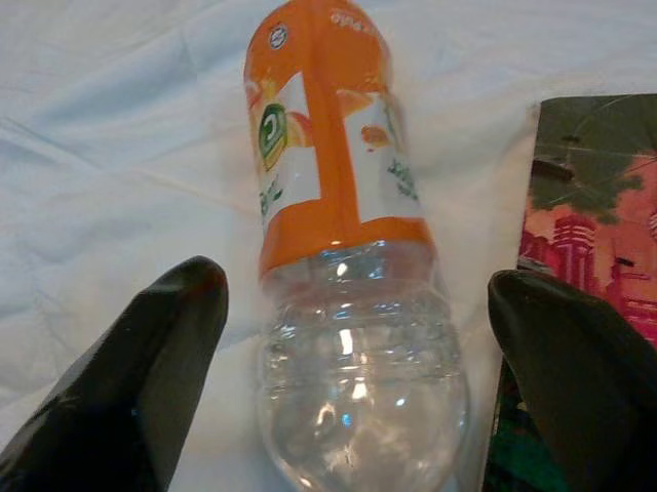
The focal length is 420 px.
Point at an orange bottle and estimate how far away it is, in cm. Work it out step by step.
Position in the image: (339, 257)
Edge pixels: (262, 250), (433, 242)
Span in the image = sqrt((433 - 262)^2 + (250 - 242)^2) = 171 px
Real span ≈ 5.0 cm
Distance = focal length * real span / span in the image = 420 * 5.0 / 171 = 12.3 cm
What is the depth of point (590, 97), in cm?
15.4
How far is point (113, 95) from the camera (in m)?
0.209
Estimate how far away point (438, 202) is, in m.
0.154
